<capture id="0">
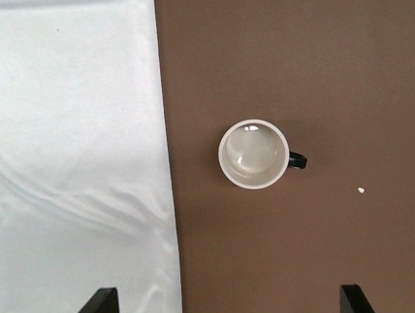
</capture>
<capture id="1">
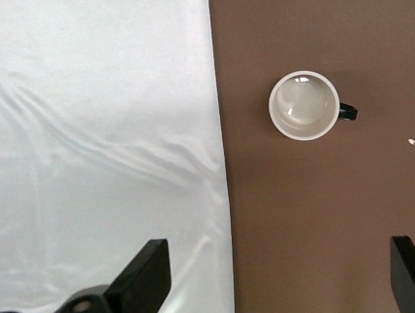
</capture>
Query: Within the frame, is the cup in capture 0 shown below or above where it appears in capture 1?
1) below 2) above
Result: 1
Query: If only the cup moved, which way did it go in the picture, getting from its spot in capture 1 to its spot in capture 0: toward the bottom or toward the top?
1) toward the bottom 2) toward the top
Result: 1
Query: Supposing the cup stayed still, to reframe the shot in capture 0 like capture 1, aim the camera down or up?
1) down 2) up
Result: 1
